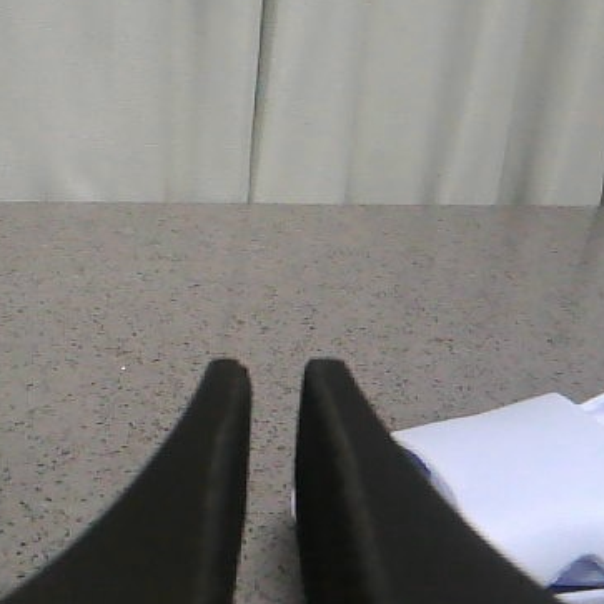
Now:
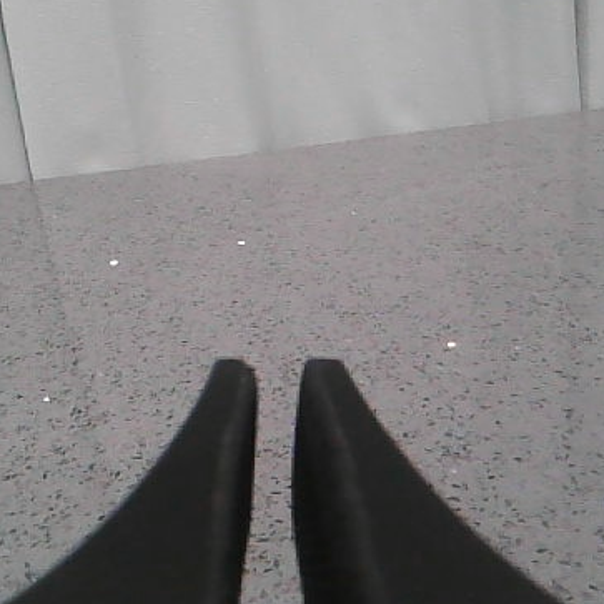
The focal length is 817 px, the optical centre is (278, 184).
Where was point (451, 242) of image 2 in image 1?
[94, 345]
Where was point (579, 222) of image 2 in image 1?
[218, 333]
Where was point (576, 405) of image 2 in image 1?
hidden
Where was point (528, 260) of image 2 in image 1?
[162, 374]
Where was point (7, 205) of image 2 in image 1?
out of view
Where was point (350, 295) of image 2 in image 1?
out of view
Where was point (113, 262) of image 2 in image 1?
out of view
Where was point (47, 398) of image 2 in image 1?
out of view
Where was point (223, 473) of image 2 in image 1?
on the gripper
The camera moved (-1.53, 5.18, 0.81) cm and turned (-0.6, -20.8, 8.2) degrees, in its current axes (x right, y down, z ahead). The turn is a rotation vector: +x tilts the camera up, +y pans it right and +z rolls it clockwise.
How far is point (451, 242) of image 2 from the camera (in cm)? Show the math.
Match in image 1: (94, 345)
Lens distortion: small
Corrected for the turn = (94, 345) rotated by (0.6, 20.8, -8.2) degrees = (417, 338)
Parallax in y = 338 - 242 = 96 px
Pixels from centre = 338 - 184 = 154 px
Depth = (focal length * move down - pixels from centre * move ahead) / parallax = (817 * 5.18 - 154 * 0.81) / 96 = (4232.06 - 124.74) / 96 = 4107.32 / 96 = 42.8 cm
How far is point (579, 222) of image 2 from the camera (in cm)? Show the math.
Match in image 1: (218, 333)
Lens distortion: small
Corrected for the turn = (218, 333) rotated by (0.6, 20.8, -8.2) degrees = (543, 316)
Parallax in y = 316 - 222 = 94 px
Pixels from centre = 316 - 184 = 132 px
Depth = (focal length * move down - pixels from centre * move ahead) / parallax = (817 * 5.18 - 132 * 0.81) / 94 = (4232.06 - 106.92) / 94 = 4125.14 / 94 = 43.9 cm
